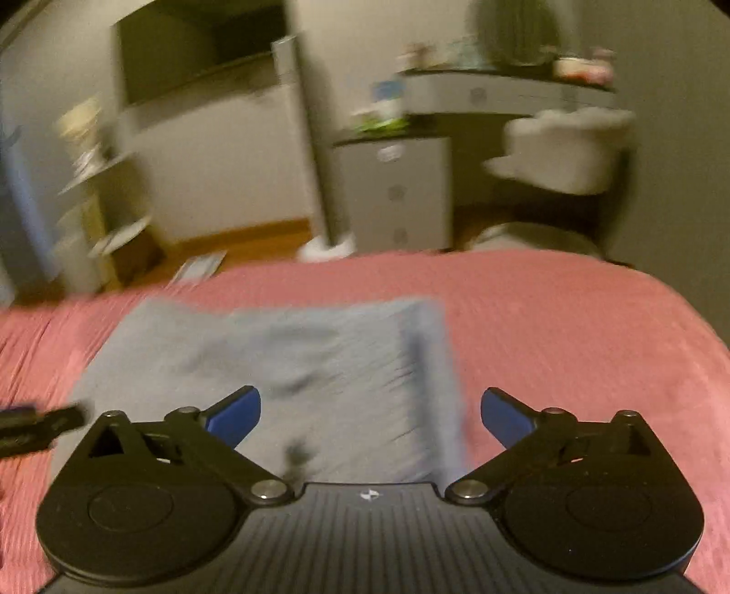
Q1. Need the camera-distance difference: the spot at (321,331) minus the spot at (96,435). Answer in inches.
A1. 6.8

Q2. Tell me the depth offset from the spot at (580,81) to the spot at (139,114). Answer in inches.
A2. 14.4

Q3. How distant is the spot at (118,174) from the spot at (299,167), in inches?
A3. 44.2

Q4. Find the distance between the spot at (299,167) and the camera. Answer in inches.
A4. 61.1

